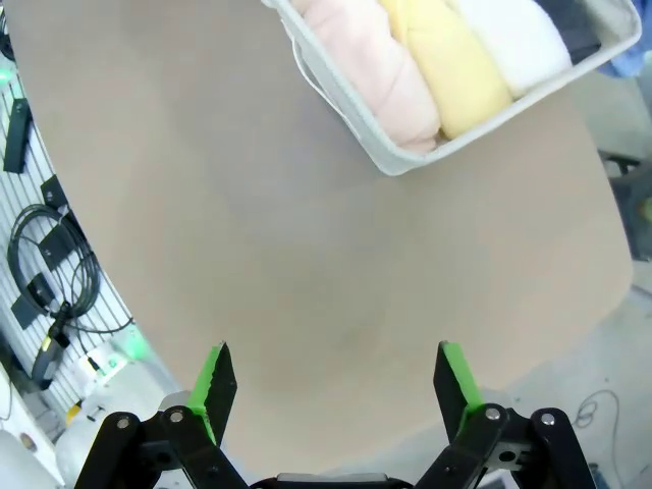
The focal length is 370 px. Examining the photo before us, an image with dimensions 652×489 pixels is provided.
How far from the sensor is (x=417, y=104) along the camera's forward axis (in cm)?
27.9

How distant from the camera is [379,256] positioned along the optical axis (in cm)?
38.9

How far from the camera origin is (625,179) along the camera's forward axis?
854 mm

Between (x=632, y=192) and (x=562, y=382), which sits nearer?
(x=632, y=192)

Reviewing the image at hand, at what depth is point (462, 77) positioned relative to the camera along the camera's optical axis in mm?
272

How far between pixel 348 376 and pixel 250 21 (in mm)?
421

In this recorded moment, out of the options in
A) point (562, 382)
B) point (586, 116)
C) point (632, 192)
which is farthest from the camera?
point (562, 382)

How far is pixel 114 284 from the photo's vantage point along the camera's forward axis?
1.354 feet

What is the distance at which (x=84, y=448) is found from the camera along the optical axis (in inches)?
14.44

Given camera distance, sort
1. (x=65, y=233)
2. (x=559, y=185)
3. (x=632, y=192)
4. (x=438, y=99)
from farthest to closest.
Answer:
1. (x=632, y=192)
2. (x=65, y=233)
3. (x=559, y=185)
4. (x=438, y=99)

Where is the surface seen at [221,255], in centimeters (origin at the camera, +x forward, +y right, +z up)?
(39.8, -11.6, -0.2)

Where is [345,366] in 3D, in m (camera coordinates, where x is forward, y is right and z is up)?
(0.419, 0.022, -0.132)

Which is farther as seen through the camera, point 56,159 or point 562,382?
point 562,382

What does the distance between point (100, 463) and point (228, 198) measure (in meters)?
0.336

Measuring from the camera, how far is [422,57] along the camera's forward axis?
273 millimetres

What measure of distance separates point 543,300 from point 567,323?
2.25 inches

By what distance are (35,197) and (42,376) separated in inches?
14.74

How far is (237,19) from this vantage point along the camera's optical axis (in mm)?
341

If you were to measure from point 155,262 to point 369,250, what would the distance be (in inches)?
9.77

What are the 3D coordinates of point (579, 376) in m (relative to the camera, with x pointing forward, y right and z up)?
(1.378, 1.184, -0.577)

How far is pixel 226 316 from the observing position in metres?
0.413

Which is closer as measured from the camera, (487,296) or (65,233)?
(487,296)

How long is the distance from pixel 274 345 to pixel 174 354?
13.3 cm
